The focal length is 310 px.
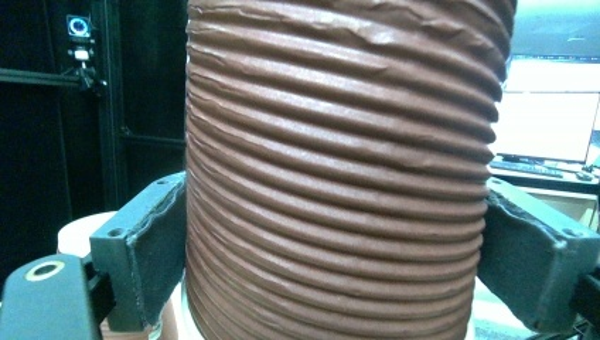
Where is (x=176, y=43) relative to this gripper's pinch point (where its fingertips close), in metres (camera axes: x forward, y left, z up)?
(1.202, 0.537, 0.549)

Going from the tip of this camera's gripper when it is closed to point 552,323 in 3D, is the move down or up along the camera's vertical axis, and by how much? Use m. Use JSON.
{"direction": "down", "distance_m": 0.027}

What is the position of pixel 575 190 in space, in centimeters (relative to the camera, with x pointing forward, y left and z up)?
(111.4, -100.7, -7.6)

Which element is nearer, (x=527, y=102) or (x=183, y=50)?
(x=183, y=50)

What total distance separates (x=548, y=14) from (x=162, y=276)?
204.10 inches

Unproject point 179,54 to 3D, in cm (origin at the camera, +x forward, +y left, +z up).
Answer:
(132.4, 51.9, 49.7)

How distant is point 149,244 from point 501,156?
2060 millimetres

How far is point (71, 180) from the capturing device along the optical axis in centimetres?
122.7

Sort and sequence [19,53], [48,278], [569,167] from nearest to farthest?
[48,278] < [19,53] < [569,167]

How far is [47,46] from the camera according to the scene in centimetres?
110.0

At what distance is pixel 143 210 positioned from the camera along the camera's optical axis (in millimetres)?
72

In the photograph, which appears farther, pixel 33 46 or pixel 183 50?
pixel 183 50

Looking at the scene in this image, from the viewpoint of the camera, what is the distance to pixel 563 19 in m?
3.75

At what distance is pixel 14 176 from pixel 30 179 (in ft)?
0.15

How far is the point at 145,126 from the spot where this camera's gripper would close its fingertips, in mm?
1455

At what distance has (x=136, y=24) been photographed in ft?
4.24

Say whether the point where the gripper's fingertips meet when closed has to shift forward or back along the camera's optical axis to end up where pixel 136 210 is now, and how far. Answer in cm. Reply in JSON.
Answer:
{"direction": "back", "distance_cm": 4.1}

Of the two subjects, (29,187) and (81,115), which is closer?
(29,187)

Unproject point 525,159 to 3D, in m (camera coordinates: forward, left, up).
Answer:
(1.696, -1.259, 0.057)

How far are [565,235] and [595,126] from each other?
82.18 inches

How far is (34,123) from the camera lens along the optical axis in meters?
1.09

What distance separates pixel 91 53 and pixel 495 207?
1.52m

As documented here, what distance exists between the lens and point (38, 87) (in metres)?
1.08

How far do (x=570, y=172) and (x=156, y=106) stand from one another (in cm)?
192.9

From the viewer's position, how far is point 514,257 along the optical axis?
0.237ft

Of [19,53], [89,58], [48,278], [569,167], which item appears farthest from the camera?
[569,167]

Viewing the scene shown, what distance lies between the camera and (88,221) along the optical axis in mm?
233
